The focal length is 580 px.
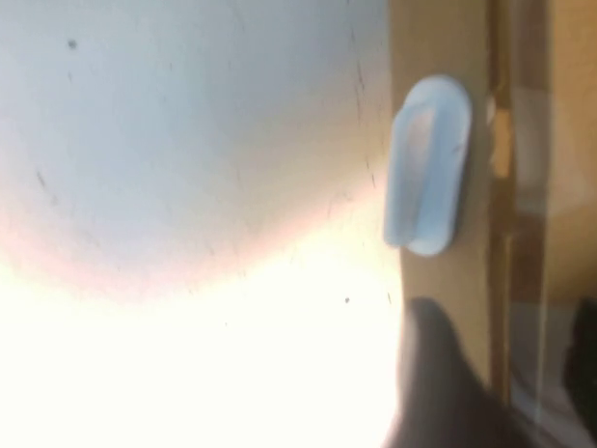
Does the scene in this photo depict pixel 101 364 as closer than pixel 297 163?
Yes

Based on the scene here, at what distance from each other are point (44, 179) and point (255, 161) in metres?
0.10

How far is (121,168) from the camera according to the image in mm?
214

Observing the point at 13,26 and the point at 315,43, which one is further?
the point at 315,43

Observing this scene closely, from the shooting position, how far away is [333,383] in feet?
1.08

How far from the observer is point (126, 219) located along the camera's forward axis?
0.22 metres

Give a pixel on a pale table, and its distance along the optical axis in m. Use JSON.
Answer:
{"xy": [179, 135], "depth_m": 0.233}

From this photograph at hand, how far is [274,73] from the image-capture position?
0.897 feet

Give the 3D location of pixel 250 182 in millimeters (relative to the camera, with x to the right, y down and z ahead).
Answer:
(-22, -19, 267)

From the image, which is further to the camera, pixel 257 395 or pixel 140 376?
pixel 257 395

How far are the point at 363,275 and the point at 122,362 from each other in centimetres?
16.3

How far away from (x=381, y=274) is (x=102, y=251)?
194 mm

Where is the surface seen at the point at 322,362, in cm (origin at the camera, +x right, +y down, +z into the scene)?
(1.3, 7.6, 31.9)

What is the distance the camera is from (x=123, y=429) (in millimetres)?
223

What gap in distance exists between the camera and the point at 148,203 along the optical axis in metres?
0.22

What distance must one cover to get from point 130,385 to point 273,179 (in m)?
0.11

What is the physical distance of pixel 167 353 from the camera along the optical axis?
237 mm

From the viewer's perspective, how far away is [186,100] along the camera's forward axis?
23.5cm
